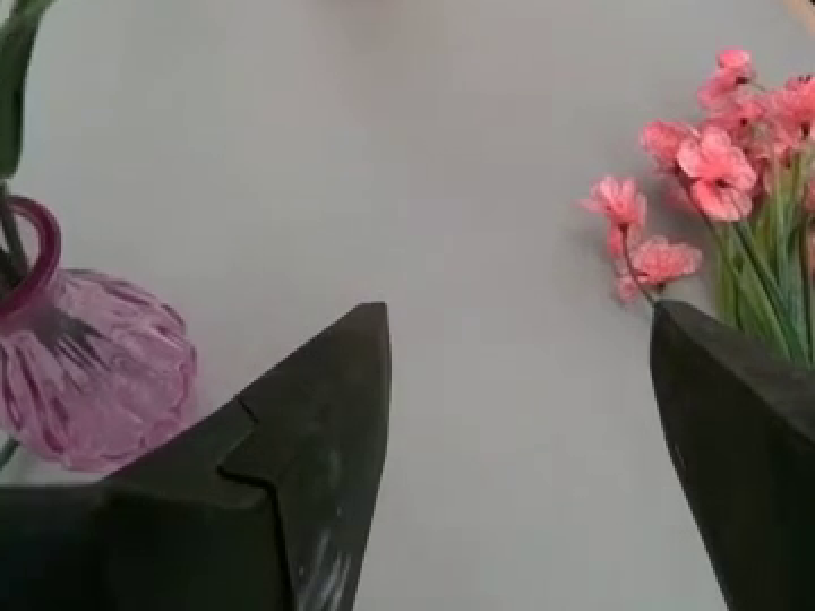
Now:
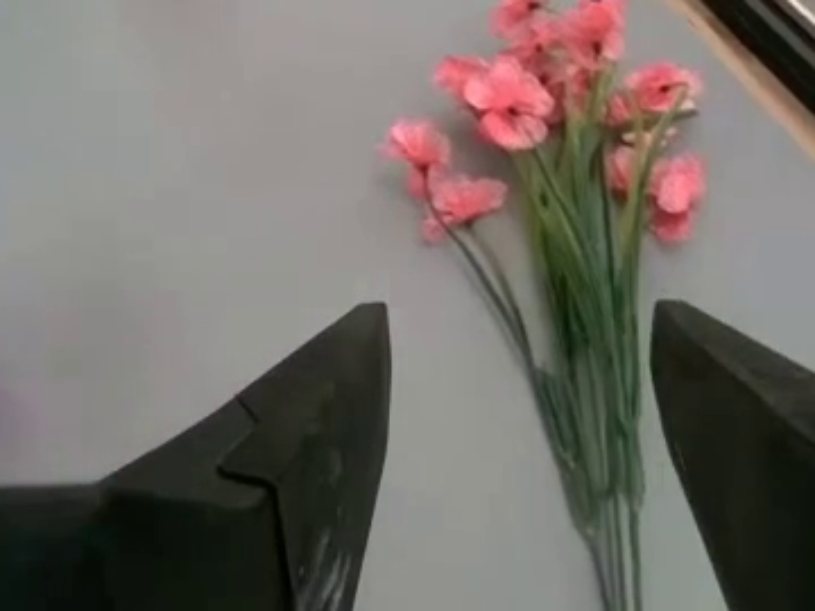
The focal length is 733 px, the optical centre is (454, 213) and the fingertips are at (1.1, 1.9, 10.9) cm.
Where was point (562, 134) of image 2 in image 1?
[760, 205]
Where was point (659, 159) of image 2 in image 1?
out of view
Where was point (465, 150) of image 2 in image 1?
[661, 214]
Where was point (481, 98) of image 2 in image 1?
[691, 166]
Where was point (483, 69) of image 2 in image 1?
[693, 137]
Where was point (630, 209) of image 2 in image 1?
out of view
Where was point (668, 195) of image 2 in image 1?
out of view
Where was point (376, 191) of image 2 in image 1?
[568, 245]
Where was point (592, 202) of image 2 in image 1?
[792, 280]
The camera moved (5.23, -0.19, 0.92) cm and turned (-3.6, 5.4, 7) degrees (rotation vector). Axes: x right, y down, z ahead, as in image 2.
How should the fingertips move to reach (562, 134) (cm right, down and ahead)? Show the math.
Same point in image 1: (760, 205)
Lens distortion: small
With the camera's turn undone = (760, 205) rotated by (3.6, -5.4, -7) degrees = (677, 128)
Parallax in x = 677 − 562 = 115 px
Pixels from centre = 677 − 454 = 223 px
Depth = (focal length × move right − pixels from centre × move ahead) ÷ parallax = (733 × 5.23 − 223 × 0.92) ÷ 115 = (3833.59 − 205.16) ÷ 115 = 3628.43 ÷ 115 = 31.6 cm
Right of the camera = (x − centre x) × depth ÷ focal length = (562 − 454) × 31.6 ÷ 733 = 4.7 cm
Down from the camera = (y − centre y) × depth ÷ focal length = (134 − 213) × 31.6 ÷ 733 = -3.4 cm
Offset = (right, down, depth) − fingertips = (4.7, -3.4, 31.6) − (1.1, 1.9, 10.9) = (3.6, -5.3, 20.7) cm
Between the fingers? no
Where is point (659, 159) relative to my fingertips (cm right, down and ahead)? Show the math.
Same point in image 1: out of view, so can't triangulate
Depth by eye ≈ 30.2 cm
Right of the camera = (x − centre x) × depth ÷ focal length = (659 − 454) × 30.2 ÷ 733 = 8.4 cm
Down from the camera = (y − centre y) × depth ÷ focal length = (159 − 213) × 30.2 ÷ 733 = -2.2 cm
Offset = (right, down, depth) − fingertips = (8.4, -2.2, 30.2) − (1.1, 1.9, 10.9) = (7.3, -4.1, 19.3) cm
Between the fingers? no
